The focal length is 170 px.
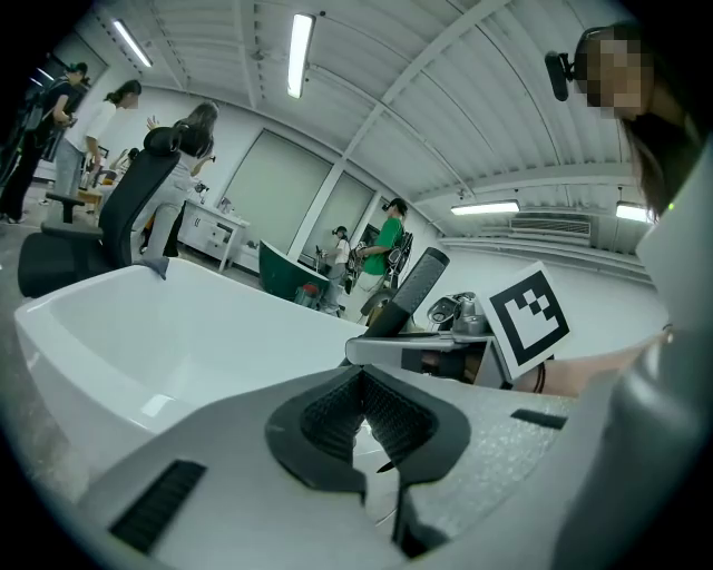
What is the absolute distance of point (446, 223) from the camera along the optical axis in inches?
141.70

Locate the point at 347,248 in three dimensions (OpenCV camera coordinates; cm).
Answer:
(-21.0, -60.4, 291.9)

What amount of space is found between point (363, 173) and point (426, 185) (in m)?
1.270

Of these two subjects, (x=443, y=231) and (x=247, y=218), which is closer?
(x=247, y=218)

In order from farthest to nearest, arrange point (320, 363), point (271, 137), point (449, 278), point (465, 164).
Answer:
point (449, 278) → point (271, 137) → point (465, 164) → point (320, 363)

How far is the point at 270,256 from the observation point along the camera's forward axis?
2206mm

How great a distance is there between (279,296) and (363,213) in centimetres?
234.8

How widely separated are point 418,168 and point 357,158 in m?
1.165

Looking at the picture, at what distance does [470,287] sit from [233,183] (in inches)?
203.13

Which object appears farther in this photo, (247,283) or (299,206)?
(299,206)

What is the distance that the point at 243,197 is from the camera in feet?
8.156

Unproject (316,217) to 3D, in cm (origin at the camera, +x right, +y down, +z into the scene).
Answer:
(-78.1, -121.8, 295.7)

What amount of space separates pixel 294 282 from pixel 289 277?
0.365ft

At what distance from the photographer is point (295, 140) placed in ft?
8.164

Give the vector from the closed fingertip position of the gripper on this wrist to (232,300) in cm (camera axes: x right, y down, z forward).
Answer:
(-59.0, 2.6, 55.3)

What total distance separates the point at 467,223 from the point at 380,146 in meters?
2.371

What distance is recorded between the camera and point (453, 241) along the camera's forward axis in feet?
11.657

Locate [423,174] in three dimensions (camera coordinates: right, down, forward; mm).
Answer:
(1136, -1908, 2531)

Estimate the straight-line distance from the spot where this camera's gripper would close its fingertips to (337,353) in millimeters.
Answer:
915

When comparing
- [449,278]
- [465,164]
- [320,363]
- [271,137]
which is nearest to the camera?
[320,363]

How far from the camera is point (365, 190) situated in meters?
3.287

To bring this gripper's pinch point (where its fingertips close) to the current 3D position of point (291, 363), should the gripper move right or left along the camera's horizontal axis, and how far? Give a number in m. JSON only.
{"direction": "left", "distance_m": 0.352}

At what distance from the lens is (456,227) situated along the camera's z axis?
3560 mm

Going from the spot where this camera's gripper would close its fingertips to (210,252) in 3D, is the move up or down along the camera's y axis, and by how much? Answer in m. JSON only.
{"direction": "up", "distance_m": 0.514}

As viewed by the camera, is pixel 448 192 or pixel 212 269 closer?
pixel 212 269

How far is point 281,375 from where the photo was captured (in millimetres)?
729

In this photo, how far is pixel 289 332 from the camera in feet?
2.611
